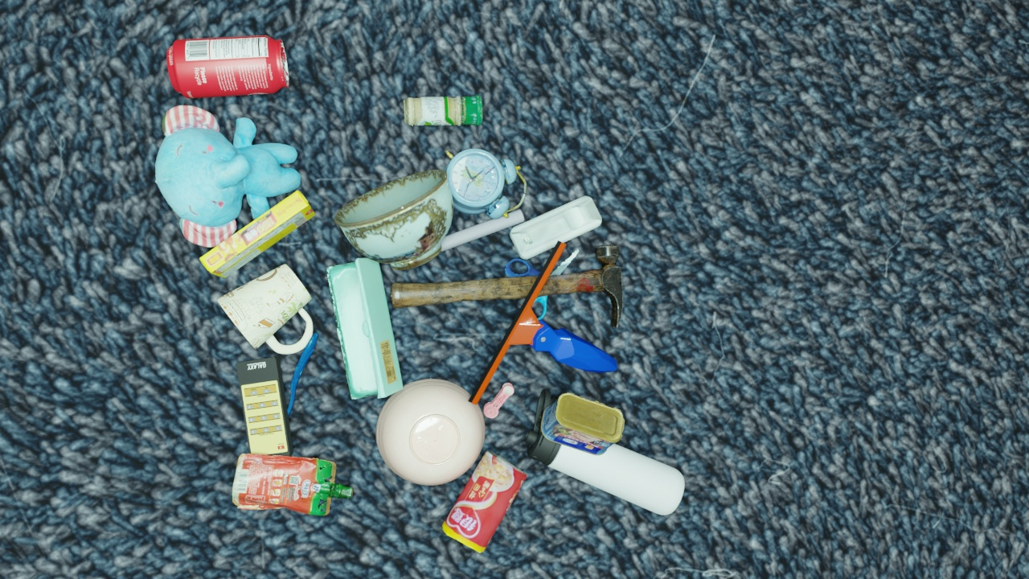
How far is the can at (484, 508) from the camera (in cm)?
100.9
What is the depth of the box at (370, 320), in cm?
98.4
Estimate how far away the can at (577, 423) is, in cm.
98.7
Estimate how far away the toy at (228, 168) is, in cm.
96.5
